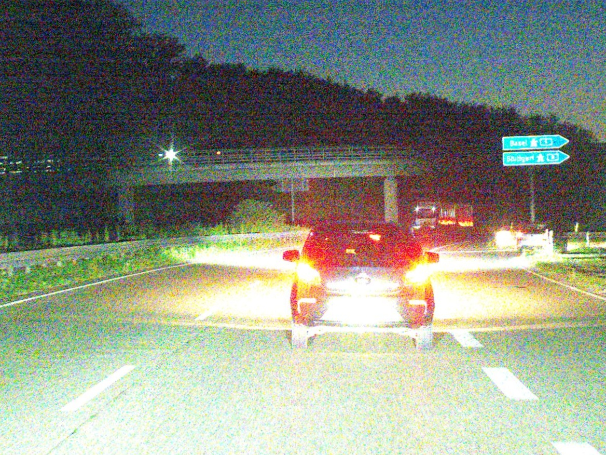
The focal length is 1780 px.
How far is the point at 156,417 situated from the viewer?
13.5 metres

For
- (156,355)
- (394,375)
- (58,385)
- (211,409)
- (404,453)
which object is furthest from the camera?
(156,355)

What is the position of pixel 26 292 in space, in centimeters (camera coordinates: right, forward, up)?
(-510, 3284, -120)

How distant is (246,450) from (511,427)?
239 cm

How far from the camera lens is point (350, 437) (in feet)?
41.1

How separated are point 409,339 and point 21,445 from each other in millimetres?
7840

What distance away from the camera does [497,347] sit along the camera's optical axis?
21180mm

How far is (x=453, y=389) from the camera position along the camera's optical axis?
15960 mm

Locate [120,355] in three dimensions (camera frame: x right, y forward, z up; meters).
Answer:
(-1.97, 19.25, -1.37)

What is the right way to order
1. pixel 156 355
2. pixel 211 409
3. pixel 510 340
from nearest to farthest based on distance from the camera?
1. pixel 211 409
2. pixel 156 355
3. pixel 510 340

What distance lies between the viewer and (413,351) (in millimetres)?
20320

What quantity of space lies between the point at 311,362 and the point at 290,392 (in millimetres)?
3232

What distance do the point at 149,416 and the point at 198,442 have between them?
1447mm

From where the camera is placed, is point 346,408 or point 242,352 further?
point 242,352

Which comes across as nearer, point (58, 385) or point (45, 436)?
point (45, 436)

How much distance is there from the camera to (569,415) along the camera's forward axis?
1400 cm

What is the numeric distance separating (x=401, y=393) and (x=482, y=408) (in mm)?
1260

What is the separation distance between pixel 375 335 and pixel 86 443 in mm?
7362

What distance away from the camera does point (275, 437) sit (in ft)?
40.8

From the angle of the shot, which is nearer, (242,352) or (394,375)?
(394,375)

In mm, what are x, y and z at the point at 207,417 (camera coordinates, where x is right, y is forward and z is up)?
(-730, 13559, -1439)

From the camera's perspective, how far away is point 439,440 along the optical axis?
12.4m

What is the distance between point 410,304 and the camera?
61.9 feet
